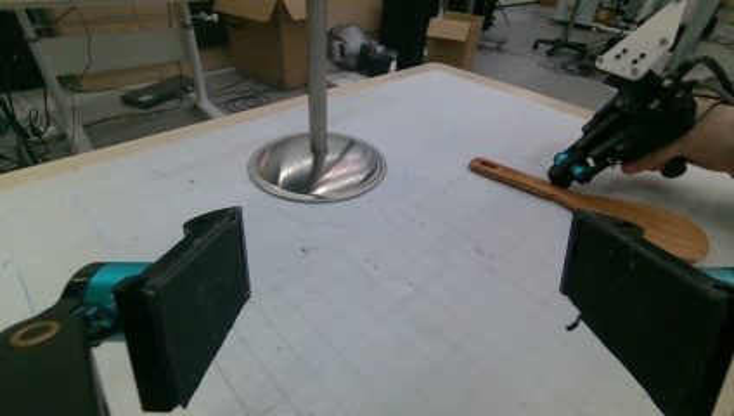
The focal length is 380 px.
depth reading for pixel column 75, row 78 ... 196.2 cm
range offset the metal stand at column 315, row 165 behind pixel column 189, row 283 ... 33.5 cm
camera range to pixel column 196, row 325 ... 7.0 cm
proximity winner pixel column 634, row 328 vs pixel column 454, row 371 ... pixel column 634, row 328
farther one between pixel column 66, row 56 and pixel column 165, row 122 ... pixel column 165, row 122
